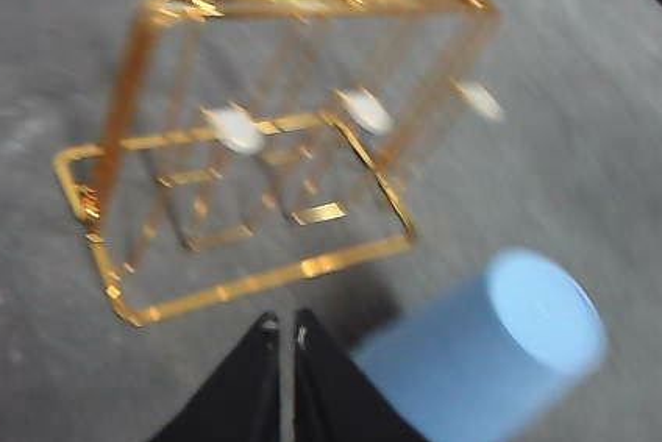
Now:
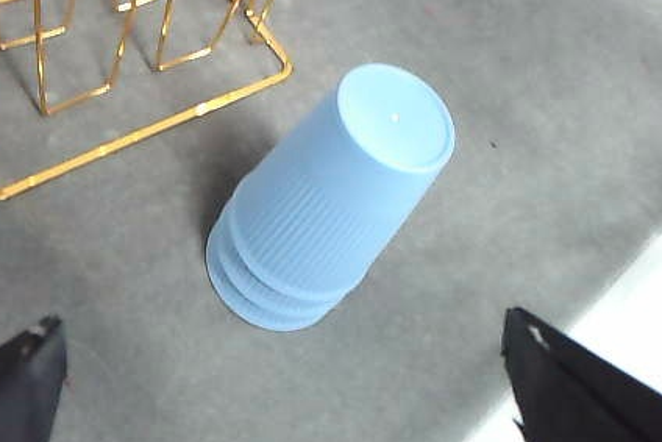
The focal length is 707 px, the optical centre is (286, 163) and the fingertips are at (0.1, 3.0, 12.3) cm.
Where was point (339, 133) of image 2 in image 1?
[488, 318]
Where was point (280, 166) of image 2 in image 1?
[416, 339]
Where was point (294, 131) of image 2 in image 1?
[429, 305]
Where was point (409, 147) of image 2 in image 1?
[560, 346]
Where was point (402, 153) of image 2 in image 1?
[552, 351]
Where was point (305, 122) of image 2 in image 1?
[442, 299]
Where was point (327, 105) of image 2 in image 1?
[473, 289]
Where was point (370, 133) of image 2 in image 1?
[523, 326]
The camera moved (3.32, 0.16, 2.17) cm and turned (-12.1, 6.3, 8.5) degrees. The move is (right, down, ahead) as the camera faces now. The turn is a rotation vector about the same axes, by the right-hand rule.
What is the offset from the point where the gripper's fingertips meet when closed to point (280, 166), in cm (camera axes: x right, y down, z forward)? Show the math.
Same point in image 1: (416, 339)
Lens distortion: small
Without the rotation = (416, 339) rotated by (12.1, -6.3, -8.5) degrees = (347, 171)
Shift in x = 347 − 280 = 67 px
Pixels from centre = 347 − 286 = 61 px
Depth = (focal length × move right − pixels from centre × move ahead) ÷ shift = (707 × 3.32 − 61 × 2.17) ÷ 67 = (2347.24 − 132.37) ÷ 67 = 2214.87 ÷ 67 = 33.1 cm
Right of the camera = (x − centre x) × depth ÷ focal length = (280 − 286) × 33.1 ÷ 707 = -0.3 cm
Down from the camera = (y − centre y) × depth ÷ focal length = (166 − 163) × 33.1 ÷ 707 = 0.1 cm
From the fingertips = (right, down, depth) − fingertips = (-0.3, 0.1, 33.1) − (0.1, 3.0, 12.3) = (-0.4, -2.9, 20.8) cm
Between the fingers? no
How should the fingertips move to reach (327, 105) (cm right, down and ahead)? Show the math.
Same point in image 1: (473, 289)
Lens distortion: small
Without the rotation = (473, 289) rotated by (12.1, -6.3, -8.5) degrees = (395, 115)
Shift in x = 395 − 327 = 68 px
Pixels from centre = 395 − 286 = 109 px
Depth = (focal length × move right − pixels from centre × move ahead) ÷ shift = (707 × 3.32 − 109 × 2.17) ÷ 68 = (2347.24 − 236.53) ÷ 68 = 2110.71 ÷ 68 = 31.0 cm
Right of the camera = (x − centre x) × depth ÷ focal length = (327 − 286) × 31.0 ÷ 707 = 1.8 cm
Down from the camera = (y − centre y) × depth ÷ focal length = (105 − 163) × 31.0 ÷ 707 = -2.5 cm
From the fingertips = (right, down, depth) − fingertips = (1.8, -2.5, 31.0) − (0.1, 3.0, 12.3) = (1.7, -5.5, 18.7) cm
Between the fingers? no
